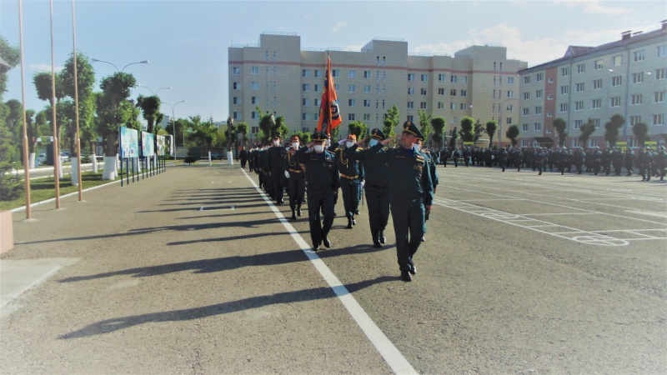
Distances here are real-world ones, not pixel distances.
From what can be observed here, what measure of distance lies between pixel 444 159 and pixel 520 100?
3597 centimetres

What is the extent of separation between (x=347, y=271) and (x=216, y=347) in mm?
2962

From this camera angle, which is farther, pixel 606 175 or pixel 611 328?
pixel 606 175

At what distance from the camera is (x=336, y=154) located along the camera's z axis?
873 centimetres

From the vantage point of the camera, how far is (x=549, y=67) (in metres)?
71.4

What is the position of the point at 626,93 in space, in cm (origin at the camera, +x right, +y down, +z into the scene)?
(3358, -1075, 5703)

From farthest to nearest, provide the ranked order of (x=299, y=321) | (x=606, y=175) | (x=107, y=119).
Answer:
(x=606, y=175) → (x=107, y=119) → (x=299, y=321)

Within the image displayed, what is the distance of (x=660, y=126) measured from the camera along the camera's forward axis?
173 ft

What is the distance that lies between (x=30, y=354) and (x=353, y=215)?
753 cm

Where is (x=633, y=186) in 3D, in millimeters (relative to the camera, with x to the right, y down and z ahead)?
(15129, -63, 25125)

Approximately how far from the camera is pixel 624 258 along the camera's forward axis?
792cm

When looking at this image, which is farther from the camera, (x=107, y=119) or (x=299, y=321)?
(x=107, y=119)

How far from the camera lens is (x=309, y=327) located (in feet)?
15.5

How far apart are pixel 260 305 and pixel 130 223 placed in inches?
295

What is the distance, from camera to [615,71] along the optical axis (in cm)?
5903

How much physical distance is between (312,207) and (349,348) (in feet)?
14.7

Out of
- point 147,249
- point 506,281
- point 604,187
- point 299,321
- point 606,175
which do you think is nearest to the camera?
point 299,321

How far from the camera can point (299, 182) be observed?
12562mm

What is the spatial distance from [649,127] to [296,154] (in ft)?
188

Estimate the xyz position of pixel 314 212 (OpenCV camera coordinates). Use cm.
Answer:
(-32, 42, 848)

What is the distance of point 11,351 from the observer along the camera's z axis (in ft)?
14.0

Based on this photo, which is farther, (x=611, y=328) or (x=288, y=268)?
(x=288, y=268)

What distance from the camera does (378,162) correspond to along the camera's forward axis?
845 cm
